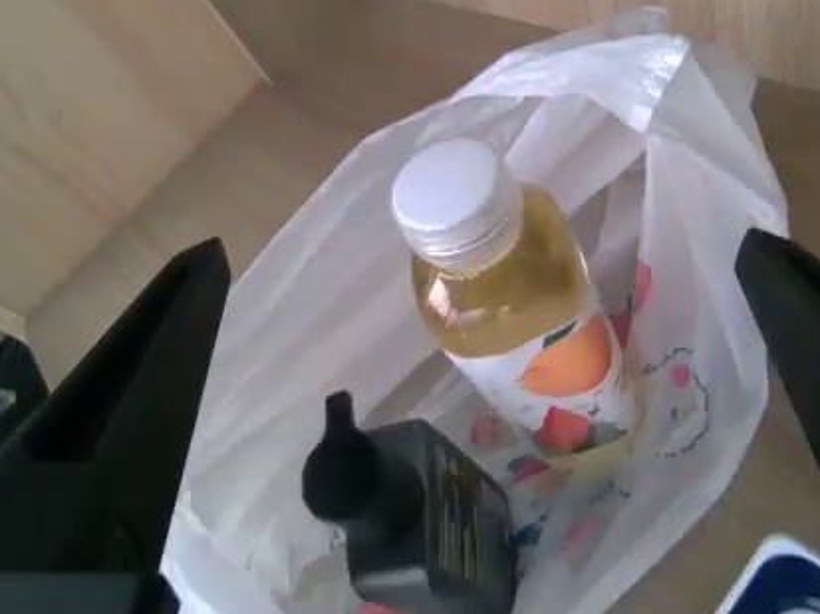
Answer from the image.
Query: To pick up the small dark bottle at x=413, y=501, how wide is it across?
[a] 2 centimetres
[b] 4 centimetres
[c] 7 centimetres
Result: [c] 7 centimetres
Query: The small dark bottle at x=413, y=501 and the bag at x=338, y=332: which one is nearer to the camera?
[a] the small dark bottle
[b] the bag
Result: [a] the small dark bottle
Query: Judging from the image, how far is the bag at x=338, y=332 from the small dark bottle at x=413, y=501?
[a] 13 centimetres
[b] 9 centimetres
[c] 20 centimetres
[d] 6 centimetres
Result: [a] 13 centimetres
